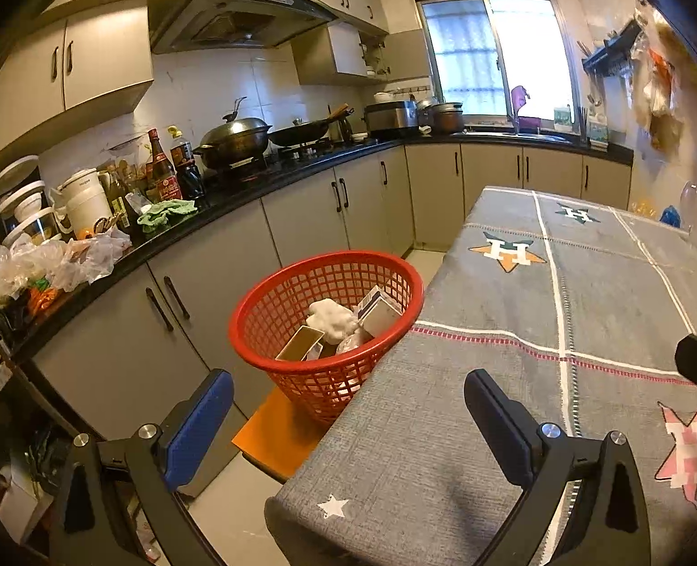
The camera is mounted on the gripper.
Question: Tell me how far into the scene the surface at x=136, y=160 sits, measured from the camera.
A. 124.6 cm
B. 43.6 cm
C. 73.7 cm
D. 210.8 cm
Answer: C

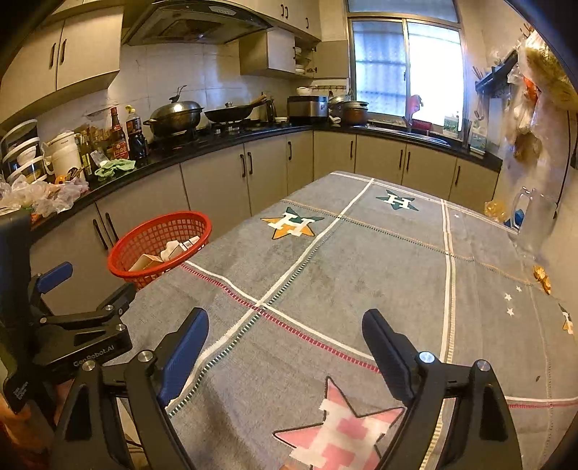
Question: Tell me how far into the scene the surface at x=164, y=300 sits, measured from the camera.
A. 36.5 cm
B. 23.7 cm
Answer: B

